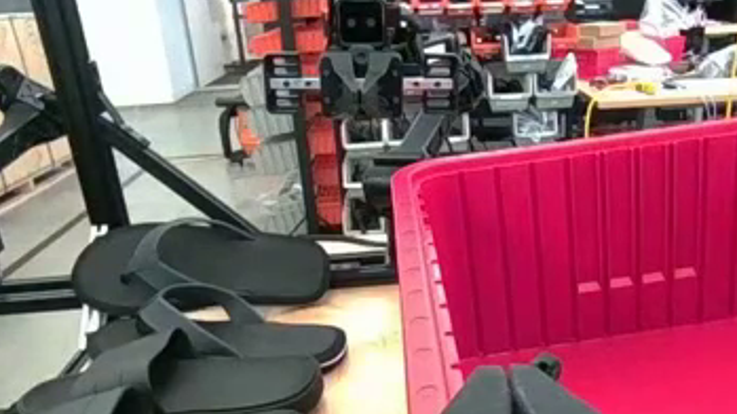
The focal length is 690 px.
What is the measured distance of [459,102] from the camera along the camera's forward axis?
2.198 feet

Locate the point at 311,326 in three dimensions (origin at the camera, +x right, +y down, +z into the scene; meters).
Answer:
(-0.059, 0.129, 0.731)

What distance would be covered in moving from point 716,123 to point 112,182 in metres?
0.654

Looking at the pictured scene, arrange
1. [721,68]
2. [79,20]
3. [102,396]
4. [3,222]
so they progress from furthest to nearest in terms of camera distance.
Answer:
[3,222] > [721,68] > [79,20] > [102,396]

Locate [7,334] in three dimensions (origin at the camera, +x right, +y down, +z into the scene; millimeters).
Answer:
(-1424, 514, 2799)

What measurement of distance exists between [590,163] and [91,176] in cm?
56.3

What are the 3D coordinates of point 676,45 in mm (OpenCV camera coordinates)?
(1186, -620, 2568)

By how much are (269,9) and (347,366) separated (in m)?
2.187

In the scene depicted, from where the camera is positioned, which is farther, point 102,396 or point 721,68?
point 721,68

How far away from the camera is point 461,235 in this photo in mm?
605

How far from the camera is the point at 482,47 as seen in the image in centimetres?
226.5

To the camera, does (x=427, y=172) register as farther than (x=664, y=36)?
No

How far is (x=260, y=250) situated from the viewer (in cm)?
83.2

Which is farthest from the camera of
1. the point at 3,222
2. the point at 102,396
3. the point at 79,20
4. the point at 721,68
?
the point at 3,222

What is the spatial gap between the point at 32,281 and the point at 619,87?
2.023 m

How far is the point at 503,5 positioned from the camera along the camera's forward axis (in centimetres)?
219.9

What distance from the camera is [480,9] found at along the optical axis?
2.212 metres

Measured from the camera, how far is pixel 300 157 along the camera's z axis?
9.310ft

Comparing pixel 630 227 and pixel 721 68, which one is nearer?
pixel 630 227

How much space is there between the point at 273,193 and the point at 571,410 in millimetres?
3348

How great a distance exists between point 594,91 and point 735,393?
1.959 metres

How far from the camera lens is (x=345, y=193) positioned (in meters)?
2.759

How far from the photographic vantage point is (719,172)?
582 mm
